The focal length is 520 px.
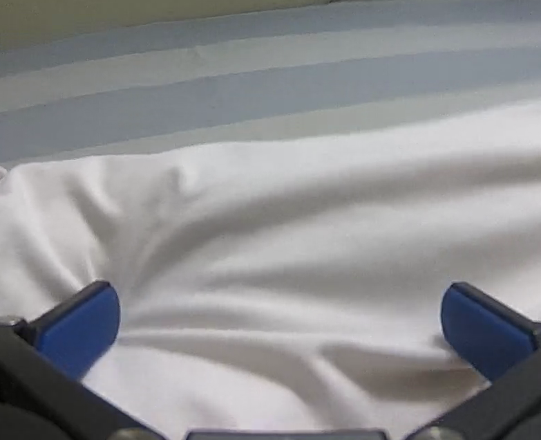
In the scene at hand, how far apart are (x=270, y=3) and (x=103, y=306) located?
40.7cm

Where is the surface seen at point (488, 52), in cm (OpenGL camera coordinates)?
(18.7, 14.0, -40.0)

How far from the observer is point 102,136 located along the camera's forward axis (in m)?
0.289

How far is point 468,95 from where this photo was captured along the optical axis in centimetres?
34.1

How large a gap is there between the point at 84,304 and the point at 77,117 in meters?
0.215

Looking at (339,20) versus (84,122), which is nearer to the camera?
(84,122)

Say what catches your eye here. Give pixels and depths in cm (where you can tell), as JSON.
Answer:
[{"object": "white garment", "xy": [342, 205]}, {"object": "striped bed", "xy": [203, 79], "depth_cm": 34.4}]

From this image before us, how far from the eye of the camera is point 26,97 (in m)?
0.321

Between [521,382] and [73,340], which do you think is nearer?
[521,382]

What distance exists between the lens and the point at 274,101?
323mm

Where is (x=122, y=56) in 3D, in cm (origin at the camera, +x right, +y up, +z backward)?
(-11.3, 12.2, -37.0)

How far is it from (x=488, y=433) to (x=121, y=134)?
267mm

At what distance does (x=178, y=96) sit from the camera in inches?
12.81

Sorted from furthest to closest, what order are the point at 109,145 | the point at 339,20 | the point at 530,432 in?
the point at 339,20
the point at 109,145
the point at 530,432

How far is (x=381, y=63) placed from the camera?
371 millimetres

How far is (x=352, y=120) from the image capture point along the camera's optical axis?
0.310 metres

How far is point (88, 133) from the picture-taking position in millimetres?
291

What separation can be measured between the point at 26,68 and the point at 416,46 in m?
0.316
